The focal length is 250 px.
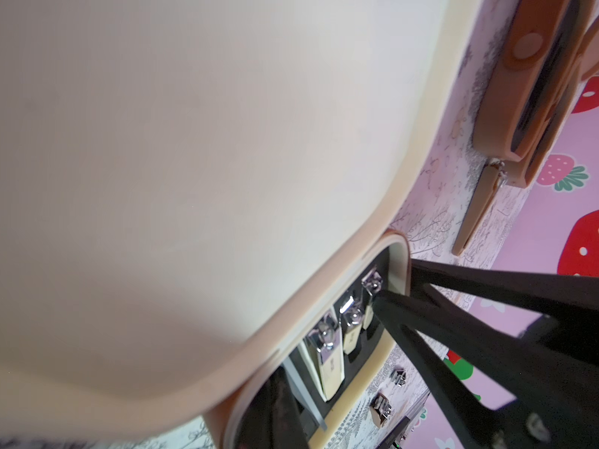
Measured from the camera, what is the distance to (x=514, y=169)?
262 mm

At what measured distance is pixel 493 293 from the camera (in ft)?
0.38

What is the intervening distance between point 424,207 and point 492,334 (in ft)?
0.28

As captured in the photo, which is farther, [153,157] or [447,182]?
[447,182]

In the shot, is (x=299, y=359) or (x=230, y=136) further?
(x=299, y=359)

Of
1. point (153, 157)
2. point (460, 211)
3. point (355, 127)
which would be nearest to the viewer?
point (153, 157)

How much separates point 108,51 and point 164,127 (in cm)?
1.2

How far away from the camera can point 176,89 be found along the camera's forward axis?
0.128ft

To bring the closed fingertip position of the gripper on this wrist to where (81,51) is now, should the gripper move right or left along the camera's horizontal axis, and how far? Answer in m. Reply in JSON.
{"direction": "left", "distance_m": 0.022}

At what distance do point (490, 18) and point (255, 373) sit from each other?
181mm

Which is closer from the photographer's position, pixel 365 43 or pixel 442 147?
pixel 365 43

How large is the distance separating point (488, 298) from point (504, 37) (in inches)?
5.43

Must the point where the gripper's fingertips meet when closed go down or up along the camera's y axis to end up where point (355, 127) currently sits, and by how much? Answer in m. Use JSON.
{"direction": "up", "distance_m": 0.074}

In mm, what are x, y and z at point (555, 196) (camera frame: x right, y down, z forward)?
(521, -53, 575)

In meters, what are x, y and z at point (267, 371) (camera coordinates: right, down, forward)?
(-0.009, 0.038, 0.068)

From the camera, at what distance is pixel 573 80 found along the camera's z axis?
0.819 feet

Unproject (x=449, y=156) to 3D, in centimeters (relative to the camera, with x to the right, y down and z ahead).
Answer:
(8.9, -3.8, 16.3)

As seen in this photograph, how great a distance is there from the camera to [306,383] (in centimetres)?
10.1

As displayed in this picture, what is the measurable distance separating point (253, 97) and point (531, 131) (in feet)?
0.90

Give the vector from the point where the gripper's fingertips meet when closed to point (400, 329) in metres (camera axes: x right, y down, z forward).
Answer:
(0.054, -0.009, 0.023)

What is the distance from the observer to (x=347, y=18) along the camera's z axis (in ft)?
0.17

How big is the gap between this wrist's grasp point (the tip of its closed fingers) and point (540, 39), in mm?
208

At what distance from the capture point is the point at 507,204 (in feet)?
1.28

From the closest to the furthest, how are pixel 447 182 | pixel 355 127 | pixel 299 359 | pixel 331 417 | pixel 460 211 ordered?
pixel 355 127 → pixel 299 359 → pixel 331 417 → pixel 447 182 → pixel 460 211

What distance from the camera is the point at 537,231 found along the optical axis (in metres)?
0.59

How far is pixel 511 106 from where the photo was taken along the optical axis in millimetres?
164

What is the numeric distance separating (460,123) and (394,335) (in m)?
0.12
